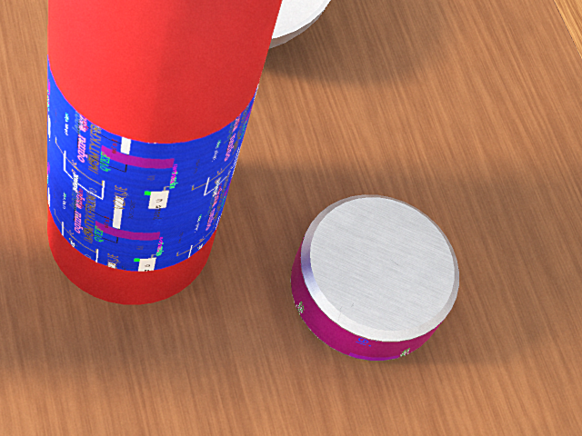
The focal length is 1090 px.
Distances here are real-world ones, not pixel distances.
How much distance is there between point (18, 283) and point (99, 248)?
0.223ft

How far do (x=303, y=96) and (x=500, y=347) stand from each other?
186mm

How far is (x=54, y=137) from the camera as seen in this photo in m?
0.47

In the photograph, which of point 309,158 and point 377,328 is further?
point 309,158

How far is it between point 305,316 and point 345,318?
31mm

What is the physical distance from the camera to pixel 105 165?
44.9 centimetres

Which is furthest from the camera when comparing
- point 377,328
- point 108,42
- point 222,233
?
point 222,233

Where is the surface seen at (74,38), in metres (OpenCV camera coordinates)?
(-0.078, -0.065, 0.393)

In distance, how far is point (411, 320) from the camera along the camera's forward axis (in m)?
0.55

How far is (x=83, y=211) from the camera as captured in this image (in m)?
0.49

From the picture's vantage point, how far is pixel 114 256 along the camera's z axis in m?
0.52

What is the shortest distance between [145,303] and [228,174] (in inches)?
4.15

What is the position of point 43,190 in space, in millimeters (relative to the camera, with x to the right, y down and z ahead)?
(-133, -15, 584)

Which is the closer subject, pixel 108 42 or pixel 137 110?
pixel 108 42

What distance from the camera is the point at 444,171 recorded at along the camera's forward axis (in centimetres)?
64.1

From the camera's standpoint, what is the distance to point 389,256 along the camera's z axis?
0.56 m

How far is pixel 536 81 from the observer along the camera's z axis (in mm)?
689

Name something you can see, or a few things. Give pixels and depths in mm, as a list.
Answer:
- can (374, 277): 557 mm
